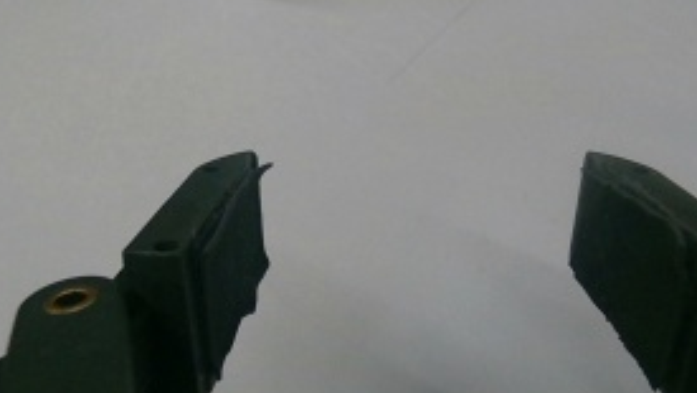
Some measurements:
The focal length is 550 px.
What's the camera's distance to pixel (110,130)? No need to be exact. -> 23 centimeters
Which one's further back, pixel (495,39) or pixel (454,133)? -> pixel (495,39)
is the camera less than 30 centimeters away from pixel (77,226)
True or false? -> true
What's the z-distance of pixel (338,110) from the camera? No need to be exact. -> 22 centimeters
Between pixel (338,110) and pixel (505,358), how far is it? No need to be exact. -> 12 centimeters
Depth to pixel (505,358), please. No need to be exact. -> 13 centimeters
